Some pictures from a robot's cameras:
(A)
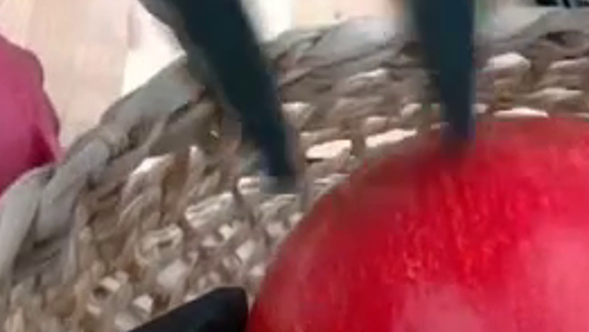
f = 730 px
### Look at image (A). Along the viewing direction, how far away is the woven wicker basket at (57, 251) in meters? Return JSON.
{"answer_m": 0.146}

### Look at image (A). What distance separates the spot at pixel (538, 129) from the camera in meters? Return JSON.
{"answer_m": 0.097}

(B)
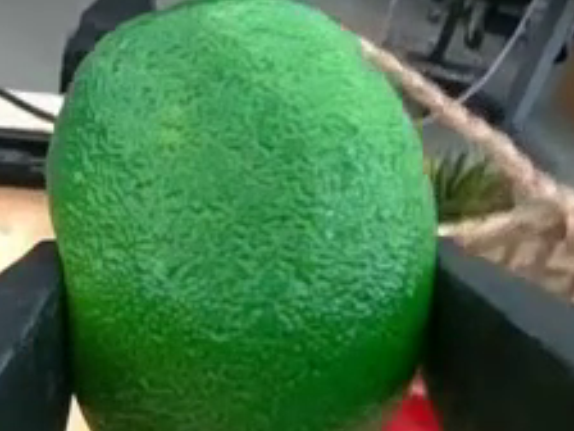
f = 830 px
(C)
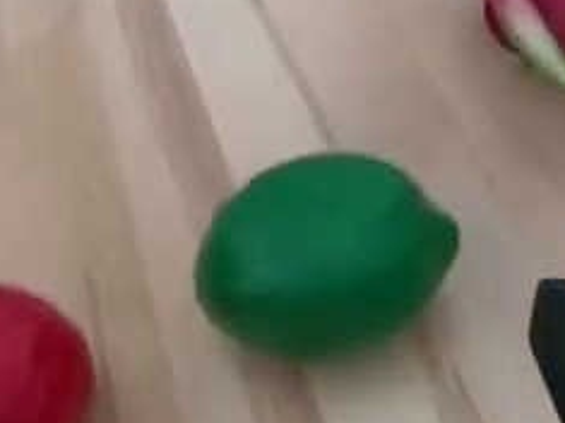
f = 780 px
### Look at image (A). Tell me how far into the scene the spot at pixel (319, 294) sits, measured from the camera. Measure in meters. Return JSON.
{"answer_m": 0.088}

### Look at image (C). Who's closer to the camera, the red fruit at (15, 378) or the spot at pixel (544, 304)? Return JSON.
{"answer": "spot at pixel (544, 304)"}

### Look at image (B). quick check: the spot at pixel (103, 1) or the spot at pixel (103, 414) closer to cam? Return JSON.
{"answer": "spot at pixel (103, 414)"}

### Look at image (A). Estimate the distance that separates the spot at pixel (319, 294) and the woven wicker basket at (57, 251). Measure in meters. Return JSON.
{"answer_m": 0.074}

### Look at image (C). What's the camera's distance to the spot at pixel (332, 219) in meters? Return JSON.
{"answer_m": 0.245}

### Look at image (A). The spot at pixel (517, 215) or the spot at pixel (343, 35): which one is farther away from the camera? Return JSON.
{"answer": "spot at pixel (343, 35)"}

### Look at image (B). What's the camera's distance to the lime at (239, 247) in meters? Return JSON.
{"answer_m": 0.088}

